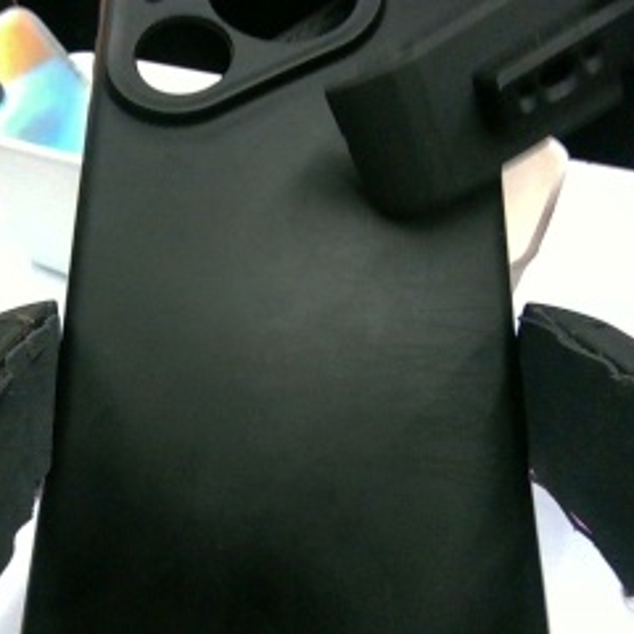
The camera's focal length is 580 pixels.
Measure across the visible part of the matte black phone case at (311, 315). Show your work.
Physical size ≈ 6.8 cm
Edges: (66, 314), (510, 317)
Size in pixels = √((510 − 66)² + (317 − 314)²) = 444 px
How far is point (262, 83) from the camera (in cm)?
9.9
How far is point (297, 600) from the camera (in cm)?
7.7
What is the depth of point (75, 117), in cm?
33.4
